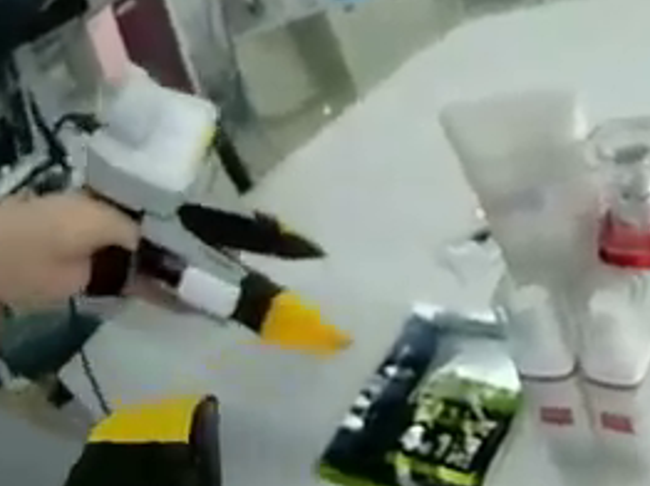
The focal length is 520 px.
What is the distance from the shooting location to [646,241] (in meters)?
0.175

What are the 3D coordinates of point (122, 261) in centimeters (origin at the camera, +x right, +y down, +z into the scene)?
(-13.4, 1.5, 32.8)

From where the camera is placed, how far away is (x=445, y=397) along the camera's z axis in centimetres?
32.4

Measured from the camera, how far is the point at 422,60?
1053 millimetres

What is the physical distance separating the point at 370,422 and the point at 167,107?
232mm

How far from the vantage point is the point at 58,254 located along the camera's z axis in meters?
0.296

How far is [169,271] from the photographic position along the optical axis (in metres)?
0.295

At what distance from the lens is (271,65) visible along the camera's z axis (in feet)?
12.231

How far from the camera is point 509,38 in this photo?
3.047ft

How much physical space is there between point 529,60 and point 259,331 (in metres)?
0.702

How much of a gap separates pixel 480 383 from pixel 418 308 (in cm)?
10.2

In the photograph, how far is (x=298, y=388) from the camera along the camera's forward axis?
406 millimetres

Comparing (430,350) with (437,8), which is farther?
(437,8)

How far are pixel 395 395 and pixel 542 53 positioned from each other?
681 millimetres

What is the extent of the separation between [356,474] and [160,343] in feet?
1.063

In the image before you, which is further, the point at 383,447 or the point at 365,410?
the point at 365,410

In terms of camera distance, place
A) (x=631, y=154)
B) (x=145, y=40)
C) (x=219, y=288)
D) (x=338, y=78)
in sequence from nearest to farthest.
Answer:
(x=631, y=154) < (x=219, y=288) < (x=145, y=40) < (x=338, y=78)

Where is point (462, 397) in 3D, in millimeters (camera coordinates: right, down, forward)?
(82, 100, 317)

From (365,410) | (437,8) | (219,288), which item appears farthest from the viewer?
(437,8)

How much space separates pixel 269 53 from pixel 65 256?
3.652 metres

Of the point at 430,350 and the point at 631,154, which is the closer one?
the point at 631,154

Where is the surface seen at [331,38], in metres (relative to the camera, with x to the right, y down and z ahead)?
(0.000, -1.318, 3.257)

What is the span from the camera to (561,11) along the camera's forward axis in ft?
3.153
